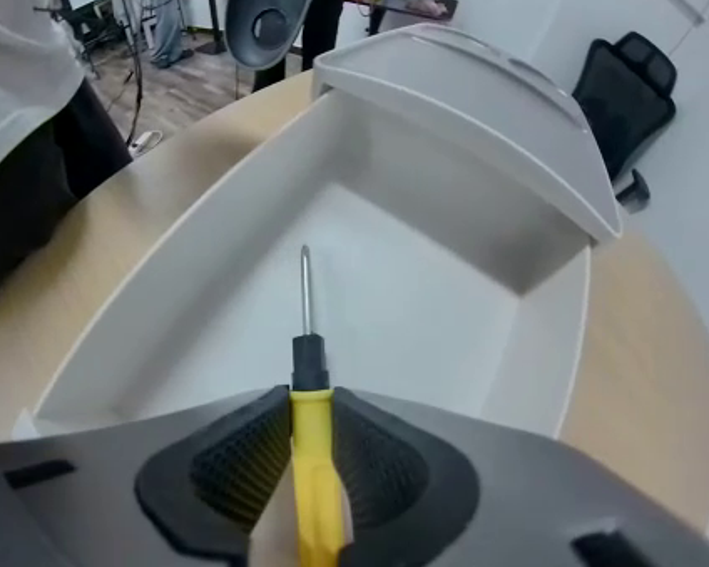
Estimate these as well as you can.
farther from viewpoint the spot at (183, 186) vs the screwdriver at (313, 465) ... spot at (183, 186)
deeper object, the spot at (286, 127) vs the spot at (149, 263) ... spot at (286, 127)
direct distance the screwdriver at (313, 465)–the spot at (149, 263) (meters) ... 0.110
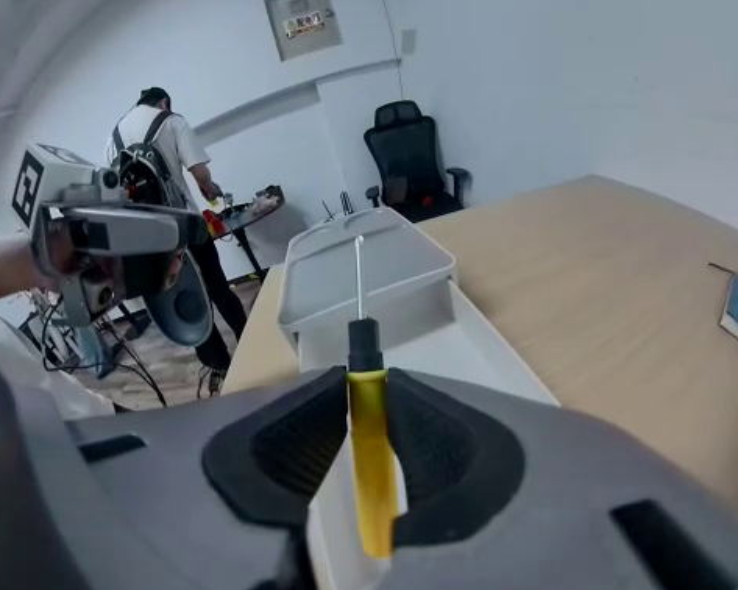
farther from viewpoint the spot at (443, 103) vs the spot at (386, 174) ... spot at (386, 174)
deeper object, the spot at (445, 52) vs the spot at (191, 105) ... spot at (191, 105)
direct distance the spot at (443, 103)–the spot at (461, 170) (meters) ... 0.450
